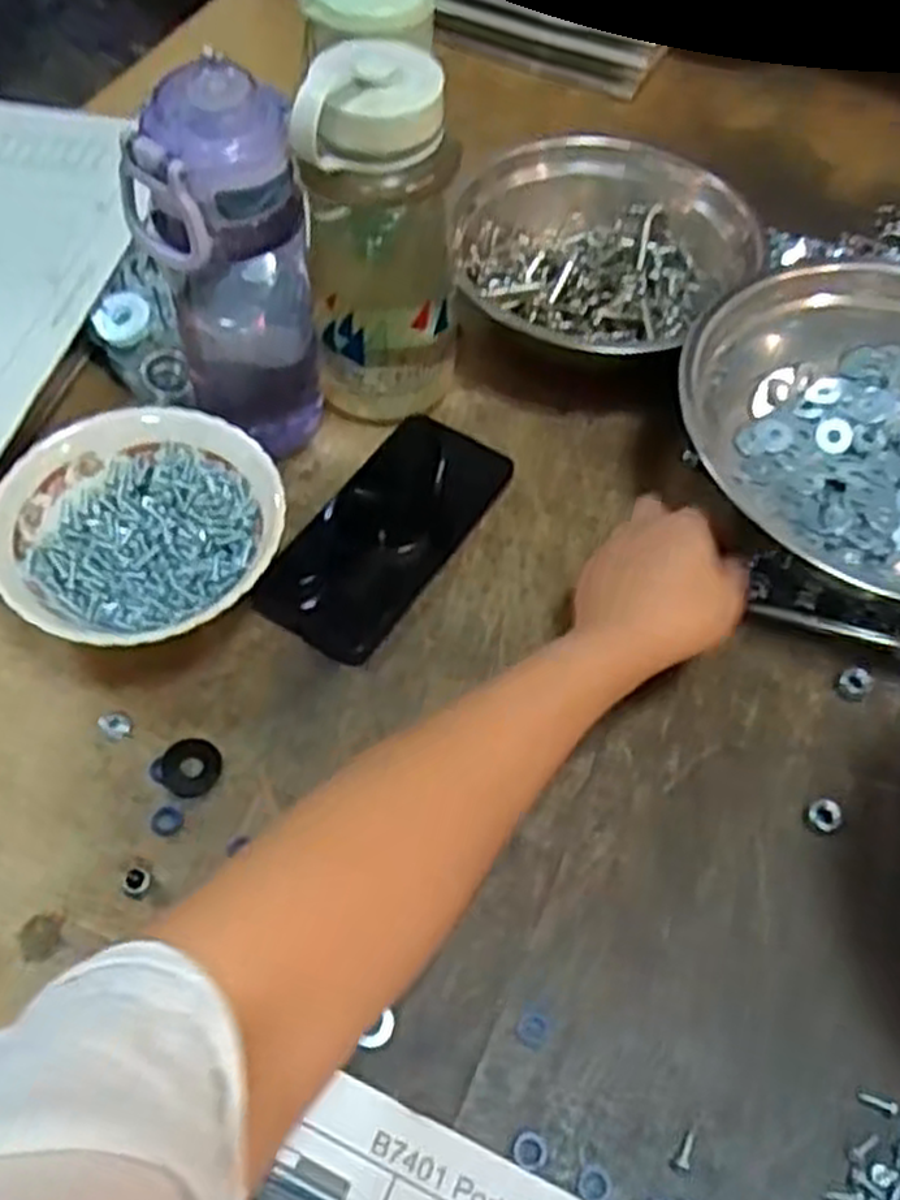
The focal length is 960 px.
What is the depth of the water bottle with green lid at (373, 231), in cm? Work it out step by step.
Opposite edges: (361, 39), (410, 416)
Real size ≈ 20.8 cm
Size in pixels = √((410 - 361)² + (416 - 39)²) = 380 px
Distance from the camera = focal length × real size / size in pixels = 960 × 20.8 / 380 = 52.5 cm
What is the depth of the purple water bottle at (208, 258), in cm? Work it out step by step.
Opposite edges: (215, 54), (271, 455)
Real size ≈ 21.6 cm
Size in pixels = √((271 - 215)² + (455 - 54)²) = 405 px
Distance from the camera = focal length × real size / size in pixels = 960 × 21.6 / 405 = 51.2 cm
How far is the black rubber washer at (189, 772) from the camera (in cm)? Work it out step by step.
Opposite edges: (154, 766), (222, 766)
Real size ≈ 3.4 cm
Size in pixels = 222 - 154 = 68 px
Distance from the camera = focal length × real size / size in pixels = 960 × 3.4 / 68 = 48.0 cm
